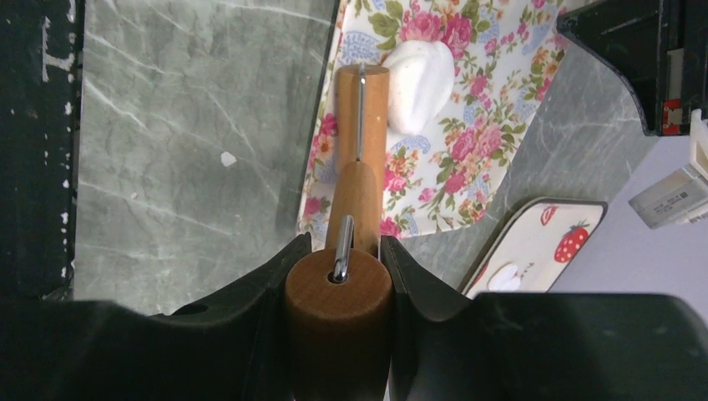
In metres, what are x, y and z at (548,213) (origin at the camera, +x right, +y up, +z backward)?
(0.255, -0.020, -0.490)

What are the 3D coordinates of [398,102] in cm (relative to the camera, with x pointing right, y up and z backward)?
(2.4, 6.1, -22.9)

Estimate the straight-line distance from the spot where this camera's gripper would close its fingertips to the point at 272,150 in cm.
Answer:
11.0

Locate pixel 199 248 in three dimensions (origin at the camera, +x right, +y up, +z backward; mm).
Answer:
(-110, -34, -245)

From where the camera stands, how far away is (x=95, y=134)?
17.8cm

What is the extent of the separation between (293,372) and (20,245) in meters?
0.182

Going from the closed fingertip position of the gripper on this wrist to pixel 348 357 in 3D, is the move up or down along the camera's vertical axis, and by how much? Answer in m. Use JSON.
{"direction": "down", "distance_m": 0.023}

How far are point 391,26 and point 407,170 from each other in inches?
4.63

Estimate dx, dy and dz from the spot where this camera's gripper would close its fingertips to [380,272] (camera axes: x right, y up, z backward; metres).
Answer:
(0.011, -0.003, 0.045)

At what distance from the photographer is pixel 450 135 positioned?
306 millimetres

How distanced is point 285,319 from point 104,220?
0.535 ft

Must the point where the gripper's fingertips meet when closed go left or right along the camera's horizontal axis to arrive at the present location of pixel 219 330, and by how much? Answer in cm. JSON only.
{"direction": "left", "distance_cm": 1.6}

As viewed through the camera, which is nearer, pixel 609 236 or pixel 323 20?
pixel 323 20

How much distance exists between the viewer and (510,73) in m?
0.300

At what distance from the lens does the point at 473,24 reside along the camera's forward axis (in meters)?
0.253

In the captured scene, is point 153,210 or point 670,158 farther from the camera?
point 670,158

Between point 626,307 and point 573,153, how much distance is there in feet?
1.548

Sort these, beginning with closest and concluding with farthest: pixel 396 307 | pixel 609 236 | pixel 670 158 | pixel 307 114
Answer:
pixel 396 307
pixel 307 114
pixel 670 158
pixel 609 236

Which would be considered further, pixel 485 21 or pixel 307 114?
pixel 485 21

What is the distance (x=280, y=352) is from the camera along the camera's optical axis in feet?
0.314

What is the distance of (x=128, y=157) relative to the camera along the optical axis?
7.52 inches

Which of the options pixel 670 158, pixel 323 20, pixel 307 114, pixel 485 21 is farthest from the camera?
pixel 670 158

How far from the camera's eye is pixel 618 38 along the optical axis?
0.252 m

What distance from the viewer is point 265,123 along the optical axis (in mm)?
219

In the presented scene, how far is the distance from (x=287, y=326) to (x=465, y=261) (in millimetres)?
383

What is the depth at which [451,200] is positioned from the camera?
0.357 metres
